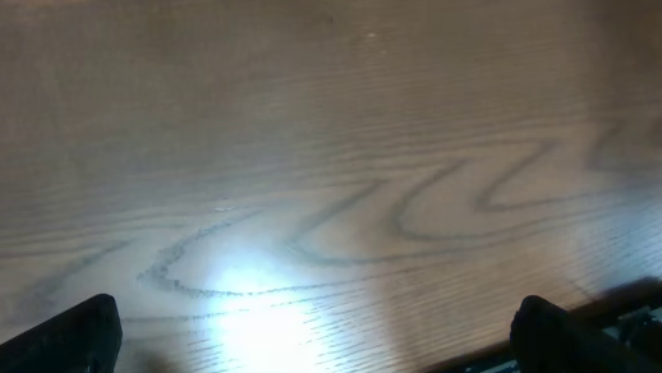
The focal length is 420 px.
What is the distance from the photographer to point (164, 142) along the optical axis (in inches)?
12.59

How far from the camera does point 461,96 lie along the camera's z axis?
1.289ft

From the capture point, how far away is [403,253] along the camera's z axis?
0.398 metres

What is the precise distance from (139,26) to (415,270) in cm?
31.9

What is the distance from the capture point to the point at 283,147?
0.349 meters

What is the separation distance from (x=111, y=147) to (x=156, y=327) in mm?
151

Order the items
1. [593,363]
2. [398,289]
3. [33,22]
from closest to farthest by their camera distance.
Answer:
1. [593,363]
2. [33,22]
3. [398,289]

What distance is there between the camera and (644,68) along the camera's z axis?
1.495 ft

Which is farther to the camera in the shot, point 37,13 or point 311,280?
point 311,280

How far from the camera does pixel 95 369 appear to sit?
89 millimetres

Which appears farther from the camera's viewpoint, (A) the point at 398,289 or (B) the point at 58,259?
(A) the point at 398,289

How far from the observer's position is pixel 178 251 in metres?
0.335

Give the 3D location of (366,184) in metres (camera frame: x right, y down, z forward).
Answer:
(0.031, -0.002, 0.376)

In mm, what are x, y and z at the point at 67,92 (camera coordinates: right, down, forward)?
(-195, -69, 294)

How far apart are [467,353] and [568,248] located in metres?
0.157

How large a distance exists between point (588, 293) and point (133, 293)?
0.471 metres

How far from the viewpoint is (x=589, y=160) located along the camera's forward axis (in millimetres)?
450

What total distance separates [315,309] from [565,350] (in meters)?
0.316

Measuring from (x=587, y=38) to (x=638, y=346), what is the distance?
321 millimetres

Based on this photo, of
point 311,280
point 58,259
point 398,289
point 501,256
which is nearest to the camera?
point 58,259

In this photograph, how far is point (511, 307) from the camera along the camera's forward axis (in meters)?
0.447

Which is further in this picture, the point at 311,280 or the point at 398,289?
the point at 398,289

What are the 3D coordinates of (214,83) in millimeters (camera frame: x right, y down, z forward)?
(-94, -82, 325)
